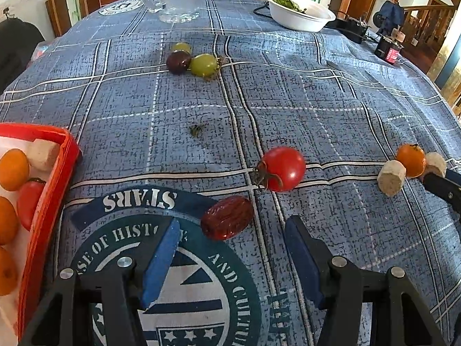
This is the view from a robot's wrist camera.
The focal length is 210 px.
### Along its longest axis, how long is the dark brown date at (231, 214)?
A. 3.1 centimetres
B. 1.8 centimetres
A.

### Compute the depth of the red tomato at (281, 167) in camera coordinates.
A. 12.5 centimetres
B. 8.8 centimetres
A.

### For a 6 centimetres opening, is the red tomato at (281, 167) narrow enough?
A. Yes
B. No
A.

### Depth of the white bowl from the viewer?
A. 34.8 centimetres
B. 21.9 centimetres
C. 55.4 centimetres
A.

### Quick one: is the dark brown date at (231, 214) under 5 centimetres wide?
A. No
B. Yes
B.

